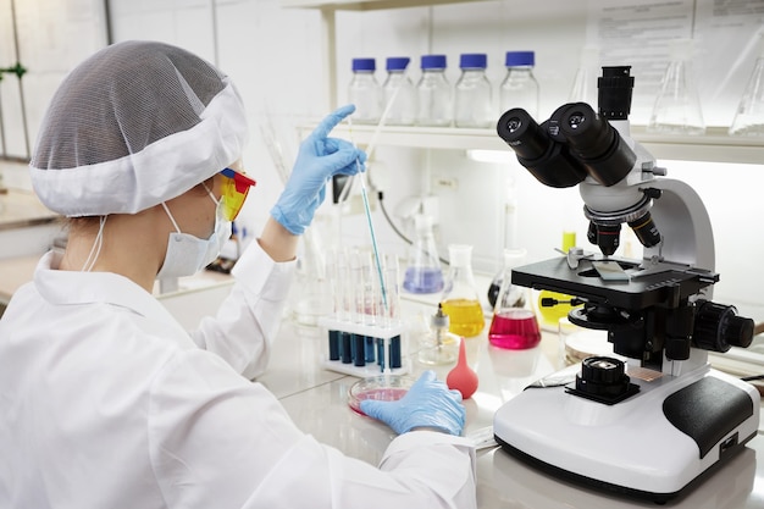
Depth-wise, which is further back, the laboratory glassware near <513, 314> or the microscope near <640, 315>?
The laboratory glassware.

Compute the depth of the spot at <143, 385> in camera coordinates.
0.87 m.

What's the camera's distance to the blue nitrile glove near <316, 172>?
1.25 m.

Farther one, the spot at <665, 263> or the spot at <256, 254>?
The spot at <256, 254>.

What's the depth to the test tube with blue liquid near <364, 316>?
1.24 m.

